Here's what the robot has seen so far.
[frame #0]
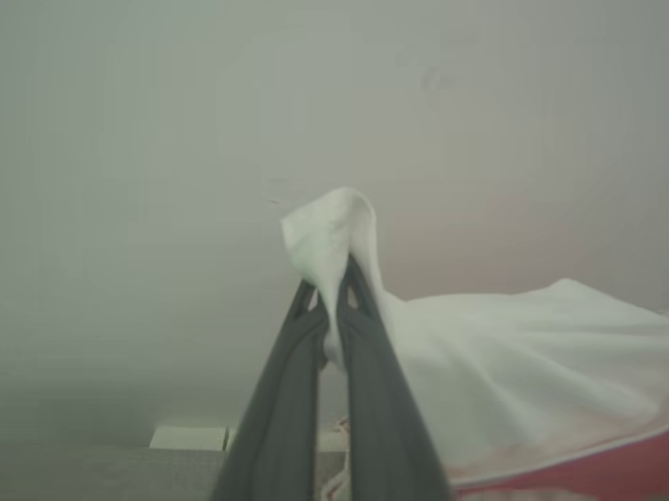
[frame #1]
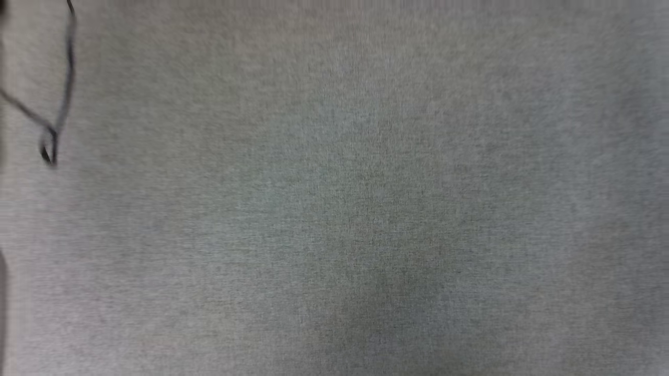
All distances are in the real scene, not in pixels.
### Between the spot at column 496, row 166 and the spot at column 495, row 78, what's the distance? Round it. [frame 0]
The estimated distance from the spot at column 495, row 78 to the spot at column 496, row 166 is 7 centimeters.

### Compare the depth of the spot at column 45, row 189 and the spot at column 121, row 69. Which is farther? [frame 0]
Of the spot at column 45, row 189 and the spot at column 121, row 69, the one sitting further away is the spot at column 45, row 189.

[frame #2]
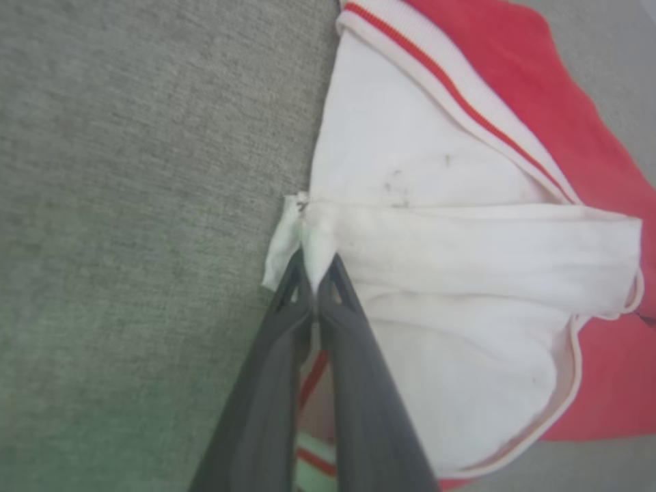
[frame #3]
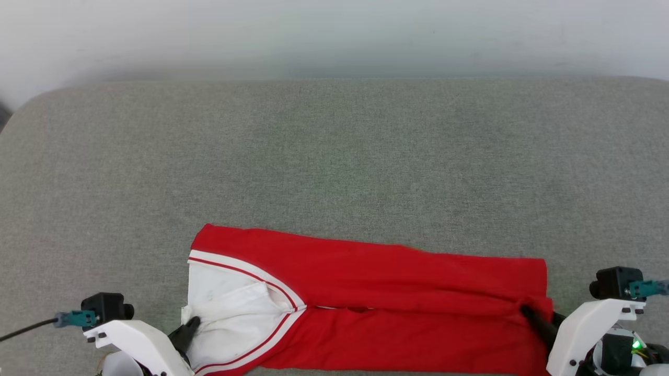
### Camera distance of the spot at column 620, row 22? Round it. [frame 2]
From where the picture was taken, the spot at column 620, row 22 is about 22 centimeters away.

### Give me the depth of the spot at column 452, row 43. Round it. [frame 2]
By my estimate, the spot at column 452, row 43 is 13 centimeters from the camera.

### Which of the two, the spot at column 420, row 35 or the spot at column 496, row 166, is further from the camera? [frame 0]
Of the spot at column 420, row 35 and the spot at column 496, row 166, the one sitting further away is the spot at column 496, row 166.

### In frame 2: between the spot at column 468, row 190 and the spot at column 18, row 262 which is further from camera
As for the spot at column 468, row 190 and the spot at column 18, row 262, the farther away is the spot at column 468, row 190.

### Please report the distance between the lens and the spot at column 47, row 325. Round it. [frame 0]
Along the camera's viewing axis, the spot at column 47, row 325 is 40 centimeters out.

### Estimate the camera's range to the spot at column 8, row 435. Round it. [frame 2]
The camera sees the spot at column 8, row 435 at a depth of 8 centimeters.

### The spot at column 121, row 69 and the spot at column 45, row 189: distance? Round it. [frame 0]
Measured point to point, the spot at column 121, row 69 and the spot at column 45, row 189 are 14 centimeters apart.

